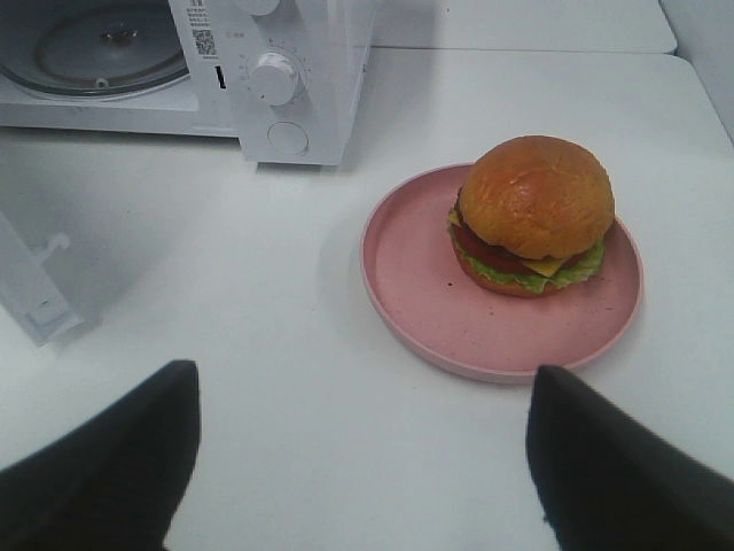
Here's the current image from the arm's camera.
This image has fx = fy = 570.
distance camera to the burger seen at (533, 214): 377 mm
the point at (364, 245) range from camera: 444 mm
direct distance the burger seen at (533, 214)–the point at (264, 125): 240 mm
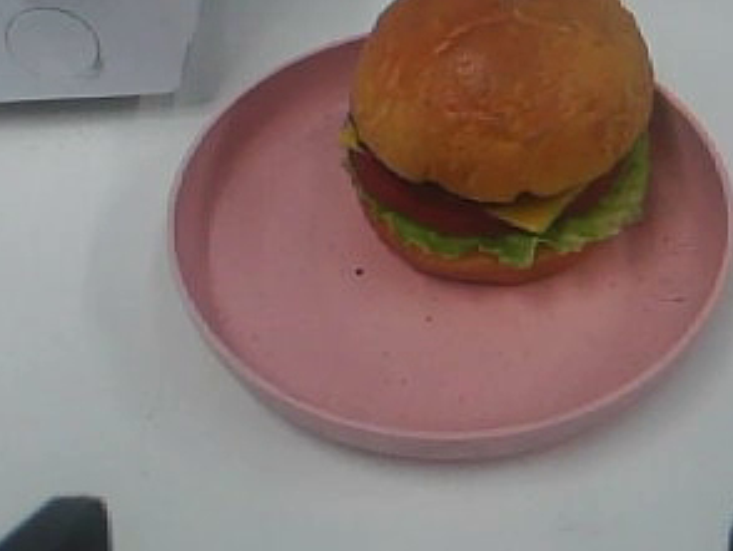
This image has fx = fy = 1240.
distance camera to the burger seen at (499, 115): 388 mm
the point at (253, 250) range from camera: 467 mm
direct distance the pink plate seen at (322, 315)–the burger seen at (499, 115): 105 mm
